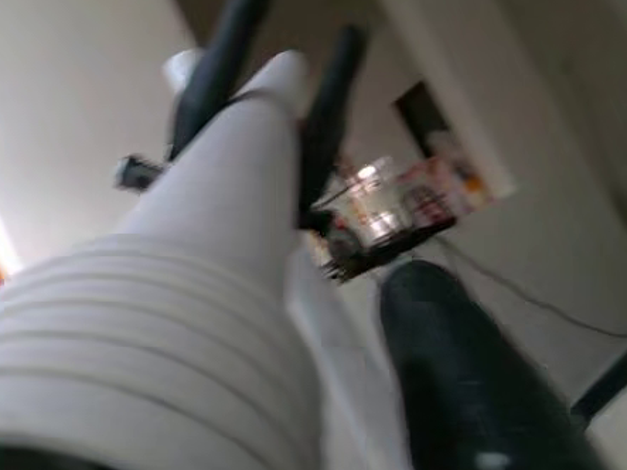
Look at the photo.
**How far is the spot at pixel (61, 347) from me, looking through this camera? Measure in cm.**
7.0 cm

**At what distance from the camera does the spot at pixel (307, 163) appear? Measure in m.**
0.244 m

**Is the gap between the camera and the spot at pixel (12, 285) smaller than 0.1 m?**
yes

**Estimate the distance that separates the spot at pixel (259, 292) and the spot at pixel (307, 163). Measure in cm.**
15.6 cm

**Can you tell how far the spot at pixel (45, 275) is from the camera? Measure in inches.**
3.4 in

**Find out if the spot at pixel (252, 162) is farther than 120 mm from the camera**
yes

